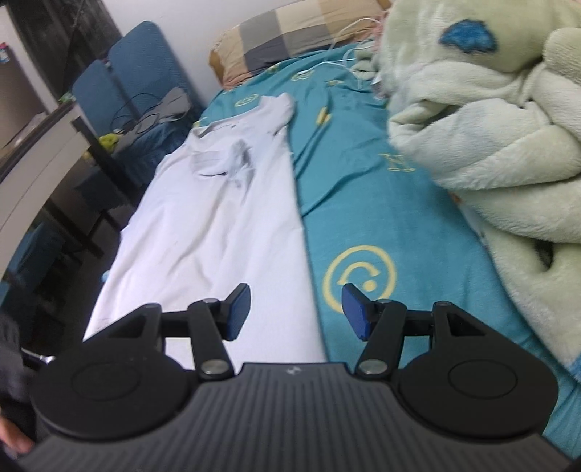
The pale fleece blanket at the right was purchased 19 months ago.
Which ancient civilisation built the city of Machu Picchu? The Inca civilisation
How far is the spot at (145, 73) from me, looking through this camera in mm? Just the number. 1097
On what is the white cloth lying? On the teal bedsheet
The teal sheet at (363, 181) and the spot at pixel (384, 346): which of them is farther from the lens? teal sheet at (363, 181)
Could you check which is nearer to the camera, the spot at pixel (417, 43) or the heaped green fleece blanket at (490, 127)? heaped green fleece blanket at (490, 127)
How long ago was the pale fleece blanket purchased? 19 months ago
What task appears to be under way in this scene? Folding or spreading a white cloth
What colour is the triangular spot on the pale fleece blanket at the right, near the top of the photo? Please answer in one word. Blue; the spot is rounded, not triangular.
